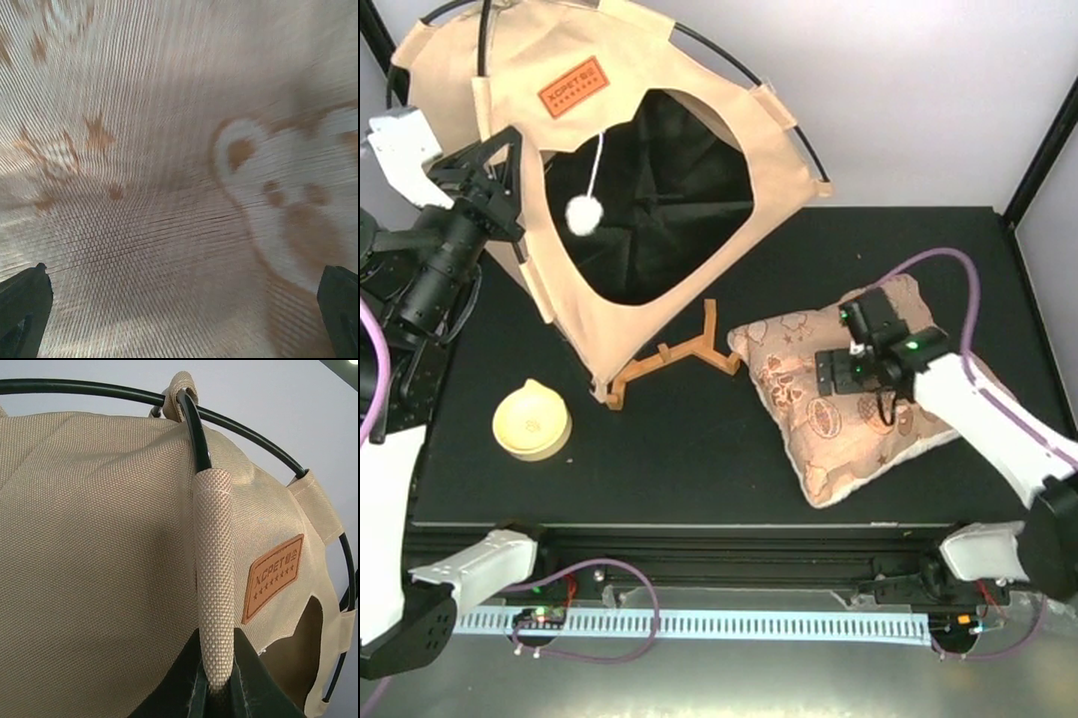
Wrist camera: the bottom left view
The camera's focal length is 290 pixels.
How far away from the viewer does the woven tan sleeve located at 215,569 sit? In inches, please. about 2.9 inches
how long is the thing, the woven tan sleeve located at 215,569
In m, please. about 0.055 meters
